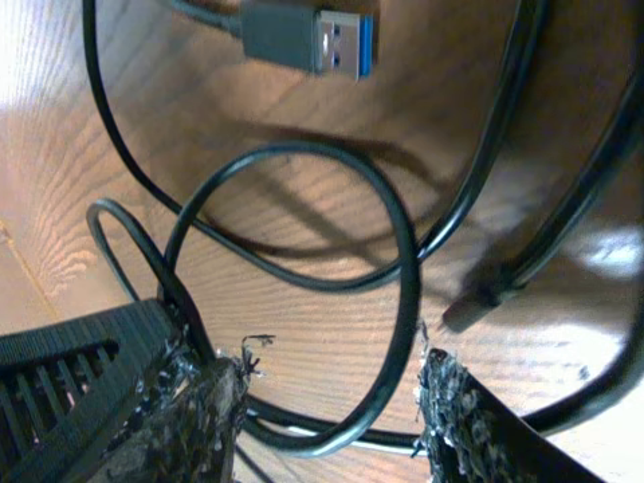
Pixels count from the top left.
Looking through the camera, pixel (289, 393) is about 20.9 centimetres away.
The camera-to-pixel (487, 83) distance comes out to 8.3 centimetres.
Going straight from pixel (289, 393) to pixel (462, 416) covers 15.0 centimetres.
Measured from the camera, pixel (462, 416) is 7.1 centimetres away.
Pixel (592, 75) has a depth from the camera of 7.1 centimetres.
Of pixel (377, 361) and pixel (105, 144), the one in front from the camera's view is pixel (377, 361).
